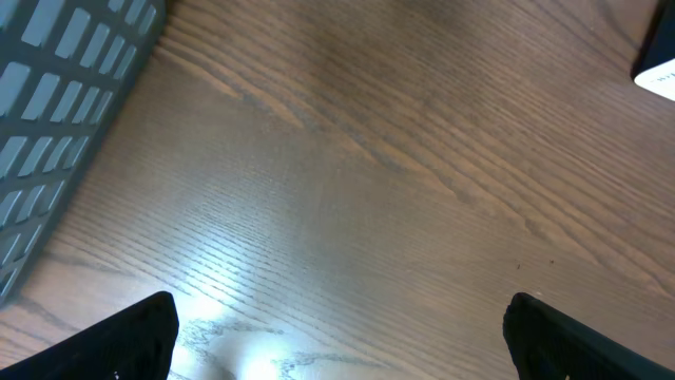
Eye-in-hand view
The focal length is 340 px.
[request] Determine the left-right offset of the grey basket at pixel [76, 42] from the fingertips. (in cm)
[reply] 14.0 to the left
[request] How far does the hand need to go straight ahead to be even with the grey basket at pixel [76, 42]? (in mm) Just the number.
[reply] 126
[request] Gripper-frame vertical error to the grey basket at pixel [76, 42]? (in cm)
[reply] 6.3 up
